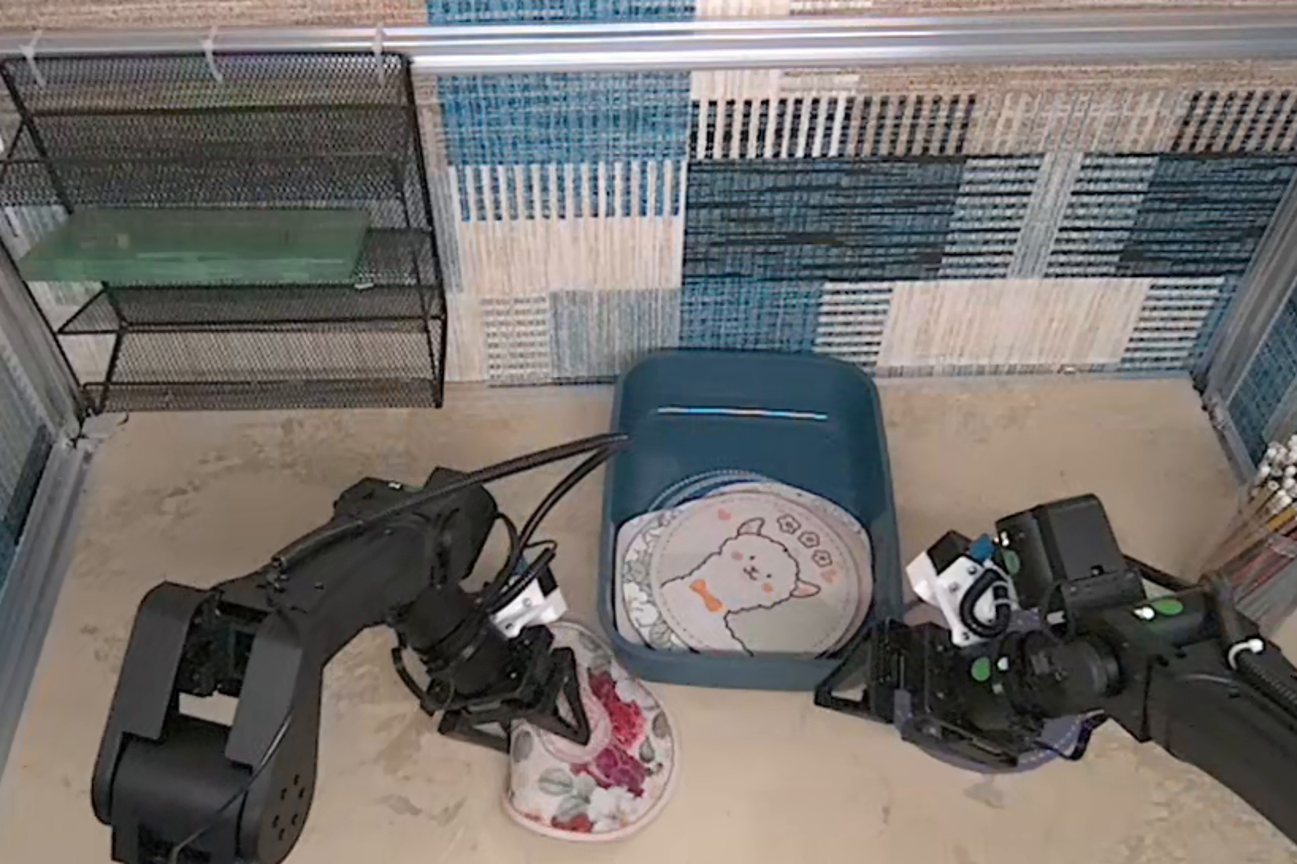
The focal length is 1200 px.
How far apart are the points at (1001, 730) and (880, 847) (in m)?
0.211
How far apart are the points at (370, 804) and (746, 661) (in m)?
0.327
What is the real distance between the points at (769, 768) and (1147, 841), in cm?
29.2
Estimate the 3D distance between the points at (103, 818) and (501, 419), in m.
0.687
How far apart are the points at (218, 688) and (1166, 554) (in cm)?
85.0
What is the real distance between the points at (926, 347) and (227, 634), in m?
0.856
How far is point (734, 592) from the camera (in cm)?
104.1
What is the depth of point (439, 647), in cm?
85.8
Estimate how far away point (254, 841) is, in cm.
57.0
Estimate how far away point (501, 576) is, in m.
0.938
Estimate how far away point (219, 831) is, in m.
0.570
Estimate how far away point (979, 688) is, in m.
0.758
